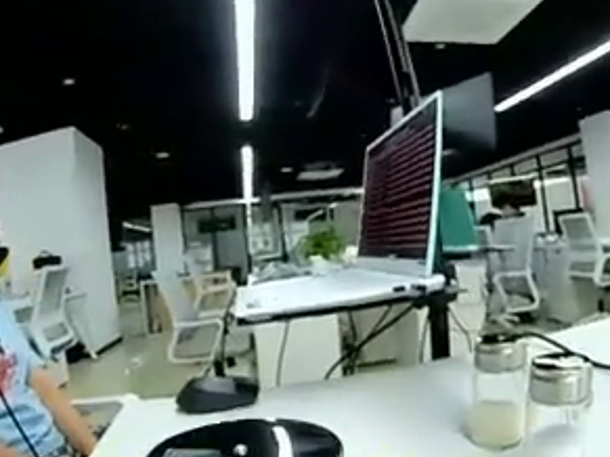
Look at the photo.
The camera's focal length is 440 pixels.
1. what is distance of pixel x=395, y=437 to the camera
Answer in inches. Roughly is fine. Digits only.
14
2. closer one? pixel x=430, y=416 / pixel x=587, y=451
pixel x=587, y=451
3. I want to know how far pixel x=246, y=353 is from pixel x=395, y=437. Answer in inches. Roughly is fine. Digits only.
100
